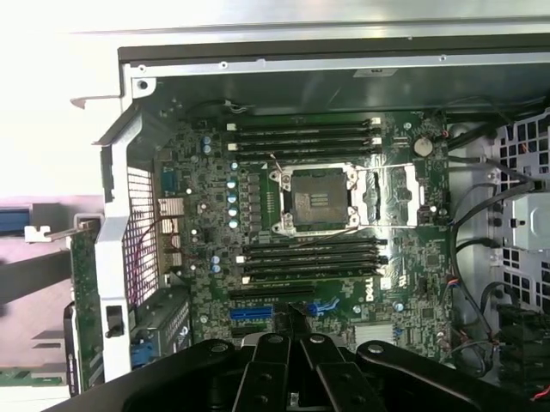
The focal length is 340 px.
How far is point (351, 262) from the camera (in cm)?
36.0
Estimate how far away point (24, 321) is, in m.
0.369
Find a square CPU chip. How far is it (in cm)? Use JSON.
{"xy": [320, 196], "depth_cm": 35.8}
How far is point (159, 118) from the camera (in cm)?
25.5
